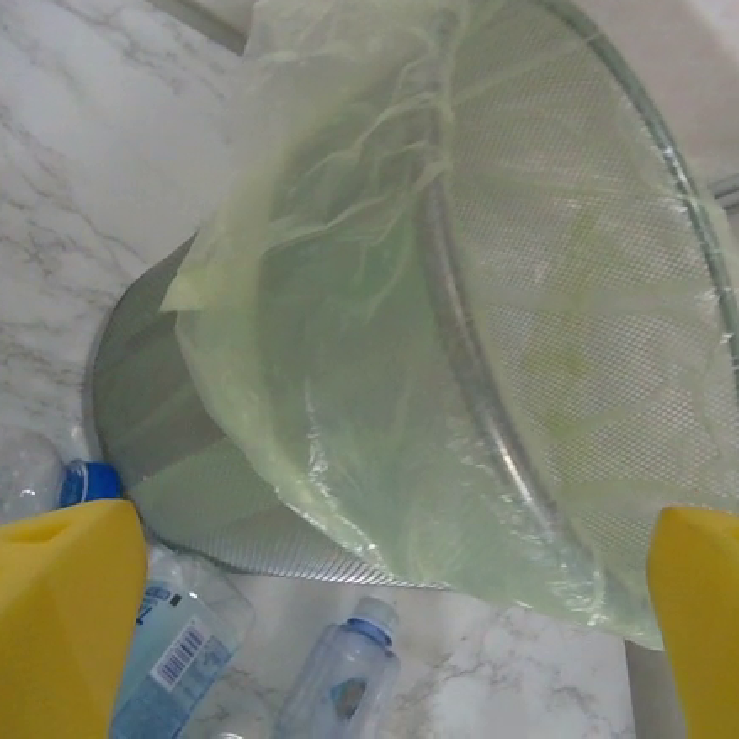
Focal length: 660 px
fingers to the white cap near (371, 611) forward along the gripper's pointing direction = 0.238 metres
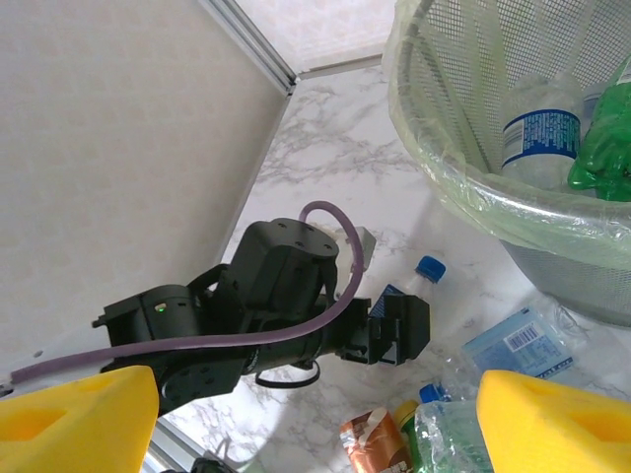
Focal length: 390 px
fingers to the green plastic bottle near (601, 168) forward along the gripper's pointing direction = 0.193 metres
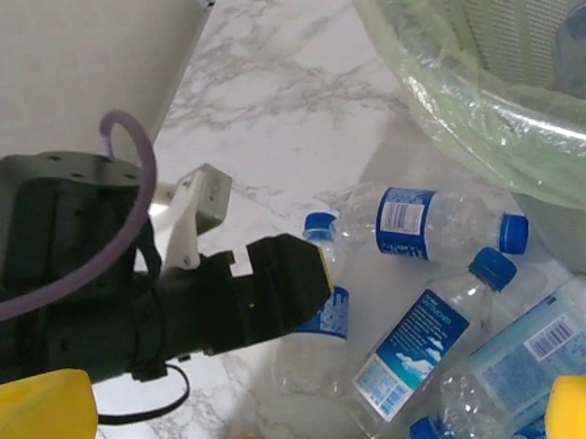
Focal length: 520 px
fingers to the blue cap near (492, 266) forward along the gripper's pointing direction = 0.255 metres
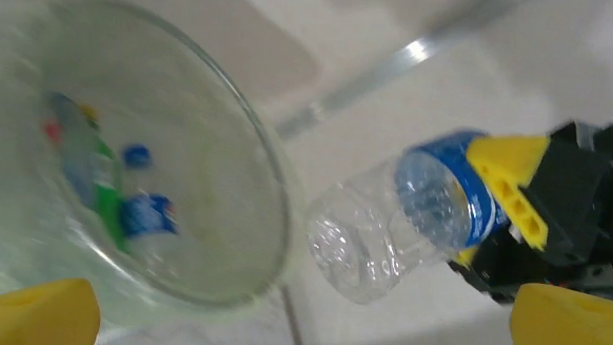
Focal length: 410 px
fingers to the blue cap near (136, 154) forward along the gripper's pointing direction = 0.335 metres
